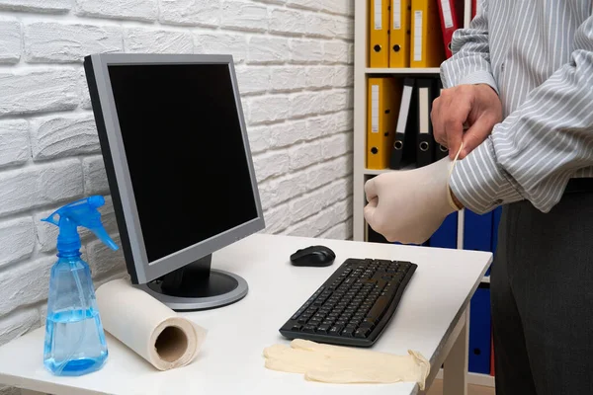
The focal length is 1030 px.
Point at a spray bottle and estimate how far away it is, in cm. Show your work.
Pixel: (73, 294)
Opposite edges: (71, 375), (77, 201)
Apparent size = sqrt((77 - 71)^2 + (375 - 201)^2) = 174 px
Physical size: about 23.1 cm
Distance from the camera = focal length * physical size / apparent size = 1030 * 23.1 / 174 = 136.7 cm
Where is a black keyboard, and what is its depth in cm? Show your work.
Pixel: (352, 303)
Opposite edges: (288, 338), (416, 265)
Apparent size = sqrt((416 - 288)^2 + (338 - 265)^2) = 147 px
Physical size: about 22.2 cm
Distance from the camera = focal length * physical size / apparent size = 1030 * 22.2 / 147 = 155.6 cm
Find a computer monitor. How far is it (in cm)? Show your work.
Pixel: (175, 170)
Opposite edges: (153, 55), (203, 308)
Apparent size = sqrt((203 - 153)^2 + (308 - 55)^2) = 258 px
Physical size: about 39.0 cm
Distance from the camera = focal length * physical size / apparent size = 1030 * 39.0 / 258 = 155.7 cm
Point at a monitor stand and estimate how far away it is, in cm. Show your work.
Pixel: (197, 287)
Opposite edges: (139, 287), (246, 285)
Apparent size = sqrt((246 - 139)^2 + (287 - 285)^2) = 107 px
Physical size: about 16.9 cm
Distance from the camera = focal length * physical size / apparent size = 1030 * 16.9 / 107 = 162.7 cm
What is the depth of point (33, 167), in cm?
153.7
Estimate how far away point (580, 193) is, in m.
1.377
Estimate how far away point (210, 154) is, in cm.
163.7
